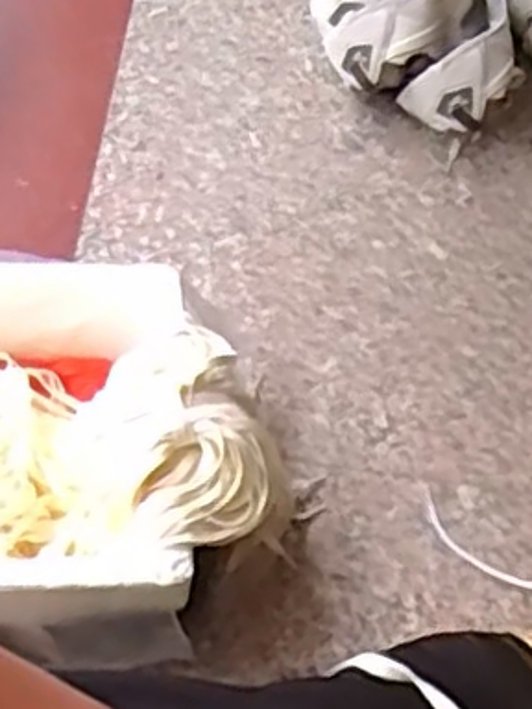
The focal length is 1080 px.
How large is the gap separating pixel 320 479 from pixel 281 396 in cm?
8.4

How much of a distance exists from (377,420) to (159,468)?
29.1 cm

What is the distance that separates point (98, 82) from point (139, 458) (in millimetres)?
551

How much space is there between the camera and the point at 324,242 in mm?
1075

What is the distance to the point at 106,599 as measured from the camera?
72.2 cm

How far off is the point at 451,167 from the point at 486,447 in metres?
0.320

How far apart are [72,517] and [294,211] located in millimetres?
426

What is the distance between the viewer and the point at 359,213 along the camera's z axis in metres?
1.100

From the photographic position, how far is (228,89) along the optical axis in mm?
1168

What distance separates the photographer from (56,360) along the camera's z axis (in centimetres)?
91.4

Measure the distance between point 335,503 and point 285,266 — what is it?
0.247 meters

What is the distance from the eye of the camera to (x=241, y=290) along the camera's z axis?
3.401 feet

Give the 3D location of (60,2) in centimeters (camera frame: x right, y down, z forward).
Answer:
(-23.8, -40.7, 120.7)

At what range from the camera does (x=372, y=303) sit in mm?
1038

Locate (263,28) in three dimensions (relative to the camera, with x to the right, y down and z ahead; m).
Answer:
(-0.003, -0.381, 1.230)

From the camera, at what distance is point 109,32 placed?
1175 millimetres

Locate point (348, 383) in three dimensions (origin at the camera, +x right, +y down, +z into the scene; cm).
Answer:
(7.4, 2.4, 99.5)

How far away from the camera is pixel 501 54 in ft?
3.510
